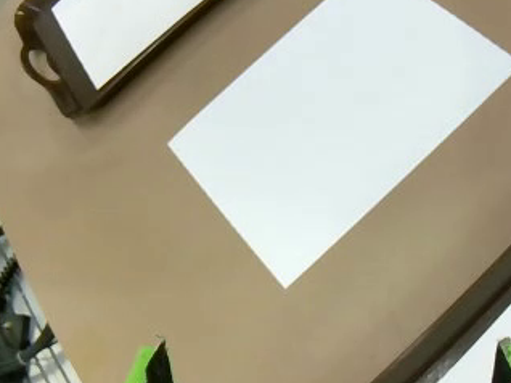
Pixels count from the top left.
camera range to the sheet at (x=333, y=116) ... 54.3 cm
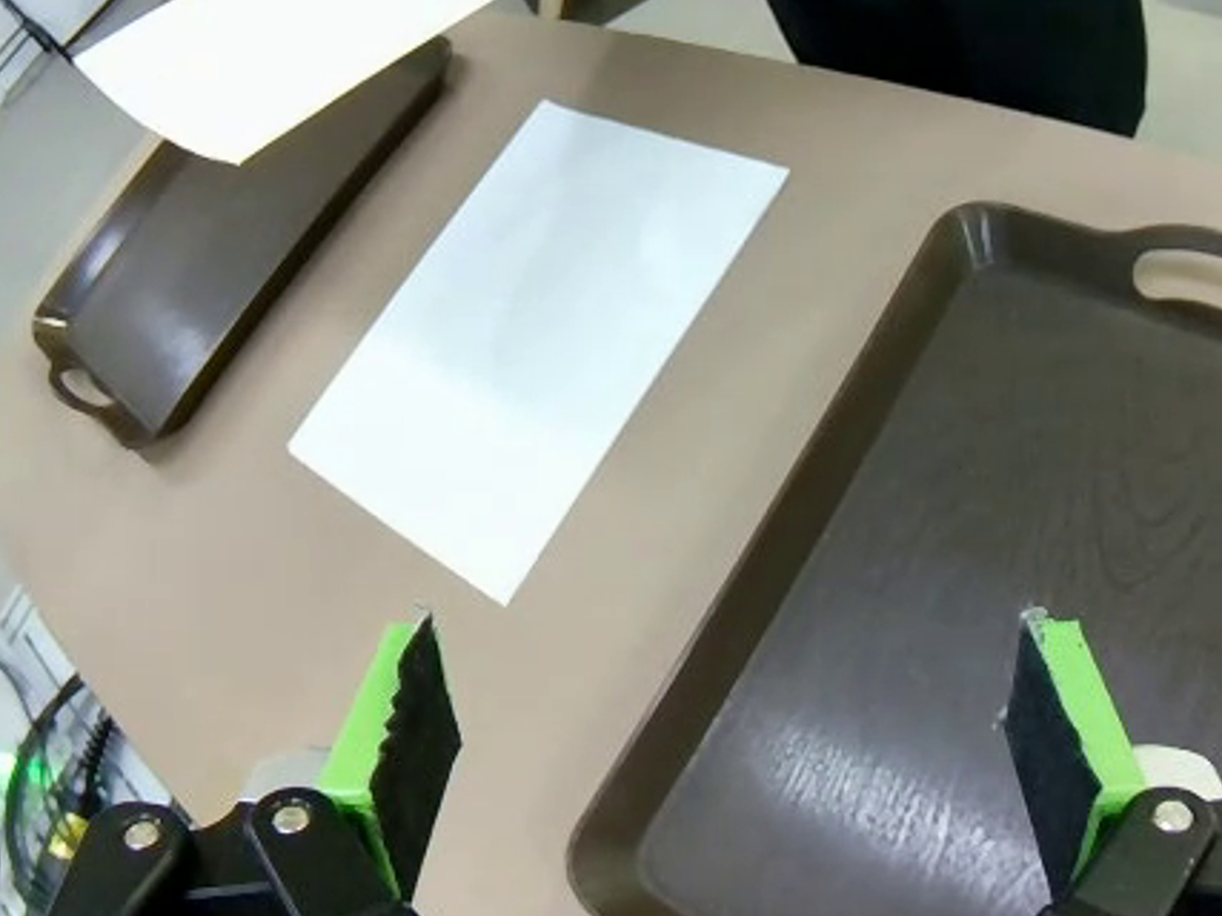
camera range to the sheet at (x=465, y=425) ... 58.5 cm
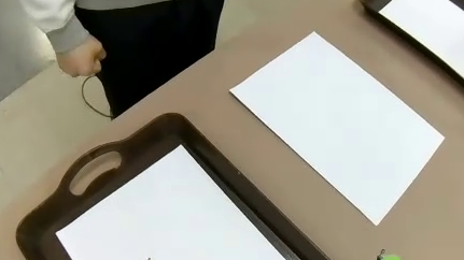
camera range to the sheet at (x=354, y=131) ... 58.5 cm
